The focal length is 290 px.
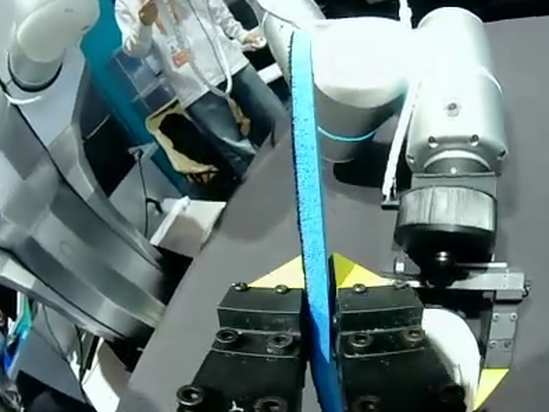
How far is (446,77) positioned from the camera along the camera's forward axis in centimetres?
20.6

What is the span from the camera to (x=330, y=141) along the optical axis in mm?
330

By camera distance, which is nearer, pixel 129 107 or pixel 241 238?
pixel 241 238

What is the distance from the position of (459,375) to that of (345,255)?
220mm

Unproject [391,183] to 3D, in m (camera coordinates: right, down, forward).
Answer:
(0.106, -0.019, 0.255)

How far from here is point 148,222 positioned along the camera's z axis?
1.12 meters

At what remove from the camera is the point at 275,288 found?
0.320 ft

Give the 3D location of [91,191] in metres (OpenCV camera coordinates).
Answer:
(-0.460, -0.013, 0.636)

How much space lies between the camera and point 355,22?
0.25m

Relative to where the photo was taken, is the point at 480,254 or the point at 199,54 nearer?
the point at 480,254

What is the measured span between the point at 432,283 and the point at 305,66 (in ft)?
0.58

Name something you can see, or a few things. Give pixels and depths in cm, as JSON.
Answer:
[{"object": "insole", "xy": [307, 149], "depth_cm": 9.4}]

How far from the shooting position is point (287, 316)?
8.4 cm

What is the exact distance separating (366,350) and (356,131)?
0.27 metres

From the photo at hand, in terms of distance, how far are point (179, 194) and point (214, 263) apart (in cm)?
94.6

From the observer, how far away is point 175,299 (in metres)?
0.44

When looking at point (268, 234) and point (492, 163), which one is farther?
point (268, 234)

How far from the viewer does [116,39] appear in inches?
69.10
